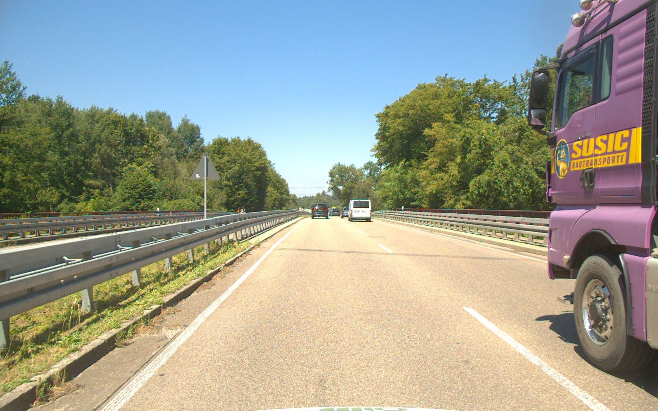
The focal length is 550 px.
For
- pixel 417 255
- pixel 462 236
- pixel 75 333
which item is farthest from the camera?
pixel 462 236

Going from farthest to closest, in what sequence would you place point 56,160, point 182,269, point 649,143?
point 56,160
point 182,269
point 649,143

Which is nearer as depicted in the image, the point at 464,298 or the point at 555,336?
the point at 555,336

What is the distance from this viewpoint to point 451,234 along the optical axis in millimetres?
23913

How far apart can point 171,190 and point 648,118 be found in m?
74.2

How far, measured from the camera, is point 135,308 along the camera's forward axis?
22.4 feet

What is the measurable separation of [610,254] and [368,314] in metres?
3.06

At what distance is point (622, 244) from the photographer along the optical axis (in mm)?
4912

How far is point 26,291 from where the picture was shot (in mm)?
5190

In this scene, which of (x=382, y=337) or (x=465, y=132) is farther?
(x=465, y=132)

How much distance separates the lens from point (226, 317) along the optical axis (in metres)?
7.02

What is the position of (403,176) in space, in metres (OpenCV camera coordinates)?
(7.25, -2.59, 58.32)

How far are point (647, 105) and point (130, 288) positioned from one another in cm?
734

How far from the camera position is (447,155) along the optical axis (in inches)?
2111

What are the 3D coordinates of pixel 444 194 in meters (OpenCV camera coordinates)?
(9.98, -0.65, 50.08)

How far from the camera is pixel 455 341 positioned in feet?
19.3

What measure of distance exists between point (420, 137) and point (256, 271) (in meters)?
52.8

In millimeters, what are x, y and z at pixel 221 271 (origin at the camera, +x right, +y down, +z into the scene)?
(-2333, 1369, 11467)

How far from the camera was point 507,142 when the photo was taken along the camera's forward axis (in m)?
48.1

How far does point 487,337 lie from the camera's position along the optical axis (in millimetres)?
6101

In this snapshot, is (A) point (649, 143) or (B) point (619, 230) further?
(B) point (619, 230)

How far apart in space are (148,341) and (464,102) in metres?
57.1

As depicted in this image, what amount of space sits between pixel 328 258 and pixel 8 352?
926 cm
